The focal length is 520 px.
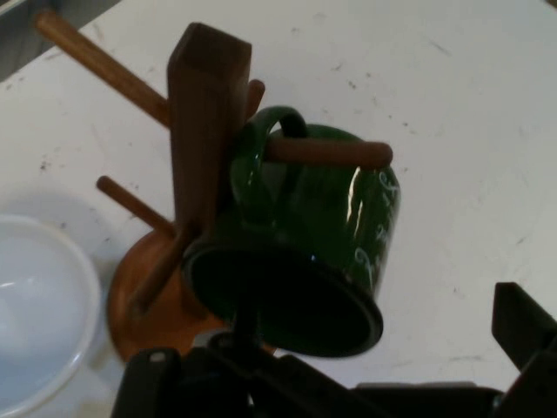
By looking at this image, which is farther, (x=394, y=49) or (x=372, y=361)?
(x=394, y=49)

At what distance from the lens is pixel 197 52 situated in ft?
0.536

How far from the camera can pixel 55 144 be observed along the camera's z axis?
512mm

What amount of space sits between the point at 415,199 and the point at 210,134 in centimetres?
38.7

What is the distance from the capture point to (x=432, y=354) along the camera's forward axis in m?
0.466

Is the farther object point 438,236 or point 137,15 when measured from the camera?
point 137,15

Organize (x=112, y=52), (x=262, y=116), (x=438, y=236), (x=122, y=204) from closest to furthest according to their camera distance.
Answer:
(x=262, y=116)
(x=122, y=204)
(x=438, y=236)
(x=112, y=52)

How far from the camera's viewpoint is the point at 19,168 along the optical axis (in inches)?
19.54

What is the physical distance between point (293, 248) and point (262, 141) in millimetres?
41

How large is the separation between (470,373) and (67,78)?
0.481 metres

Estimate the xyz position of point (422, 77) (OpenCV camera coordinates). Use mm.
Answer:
(163, -149, 603)

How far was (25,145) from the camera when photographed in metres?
0.507

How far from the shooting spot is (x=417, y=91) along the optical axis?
1.948 ft

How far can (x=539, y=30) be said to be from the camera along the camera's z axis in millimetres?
658

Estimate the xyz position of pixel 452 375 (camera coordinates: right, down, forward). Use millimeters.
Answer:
(150, 145, 460)

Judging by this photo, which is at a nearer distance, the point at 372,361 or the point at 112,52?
the point at 372,361

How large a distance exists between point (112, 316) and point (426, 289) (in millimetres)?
280

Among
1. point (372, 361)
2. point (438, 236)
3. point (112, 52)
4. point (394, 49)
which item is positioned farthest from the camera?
point (394, 49)

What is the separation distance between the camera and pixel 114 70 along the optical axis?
0.644 ft

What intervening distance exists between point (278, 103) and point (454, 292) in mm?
262

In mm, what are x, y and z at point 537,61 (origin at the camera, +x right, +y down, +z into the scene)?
(308, -176, 635)

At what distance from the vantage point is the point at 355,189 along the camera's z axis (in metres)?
0.214

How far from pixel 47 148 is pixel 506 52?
0.525 m
